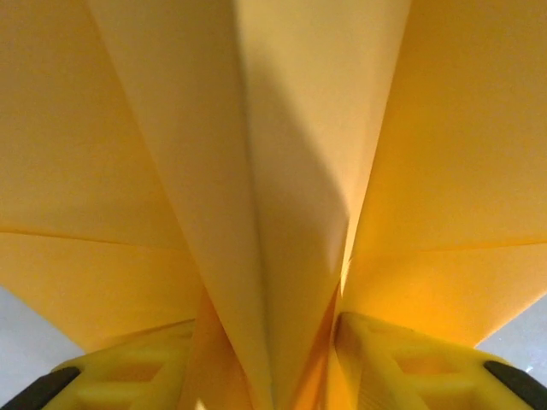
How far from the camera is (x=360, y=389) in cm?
7.3

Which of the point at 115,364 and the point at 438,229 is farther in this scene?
the point at 438,229

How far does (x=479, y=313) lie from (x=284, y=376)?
0.215 feet

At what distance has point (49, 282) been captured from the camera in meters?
0.089

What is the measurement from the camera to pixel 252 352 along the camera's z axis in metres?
0.079

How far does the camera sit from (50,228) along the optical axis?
8.6 cm

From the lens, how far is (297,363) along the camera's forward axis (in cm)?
8.2

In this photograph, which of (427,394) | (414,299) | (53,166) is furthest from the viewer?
(414,299)

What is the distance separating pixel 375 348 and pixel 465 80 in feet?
0.211

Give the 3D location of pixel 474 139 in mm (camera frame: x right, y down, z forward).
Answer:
(51, -16, 84)

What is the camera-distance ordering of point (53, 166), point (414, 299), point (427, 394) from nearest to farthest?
point (427, 394) → point (53, 166) → point (414, 299)

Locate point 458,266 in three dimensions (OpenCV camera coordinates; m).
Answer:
(0.054, 0.018, 0.098)

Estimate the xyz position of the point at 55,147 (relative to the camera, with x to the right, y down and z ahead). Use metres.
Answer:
(-0.051, -0.013, 0.077)

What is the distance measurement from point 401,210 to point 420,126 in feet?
0.074

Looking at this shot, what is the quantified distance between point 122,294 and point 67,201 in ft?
0.094

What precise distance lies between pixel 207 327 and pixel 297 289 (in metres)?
0.023

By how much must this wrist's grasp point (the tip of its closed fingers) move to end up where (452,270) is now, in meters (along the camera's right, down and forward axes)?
(0.051, -0.015, 0.005)

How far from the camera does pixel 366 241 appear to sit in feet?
0.306

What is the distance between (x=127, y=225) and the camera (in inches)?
3.38

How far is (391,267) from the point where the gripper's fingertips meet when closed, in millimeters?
36

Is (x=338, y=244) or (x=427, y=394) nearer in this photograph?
(x=427, y=394)

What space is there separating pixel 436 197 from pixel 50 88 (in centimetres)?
9.7

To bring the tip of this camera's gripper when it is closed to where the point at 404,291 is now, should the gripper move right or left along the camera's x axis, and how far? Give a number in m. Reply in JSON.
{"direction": "right", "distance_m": 0.037}

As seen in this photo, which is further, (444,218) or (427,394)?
(444,218)

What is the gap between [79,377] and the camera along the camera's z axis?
6.1cm

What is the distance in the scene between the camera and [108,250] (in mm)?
88
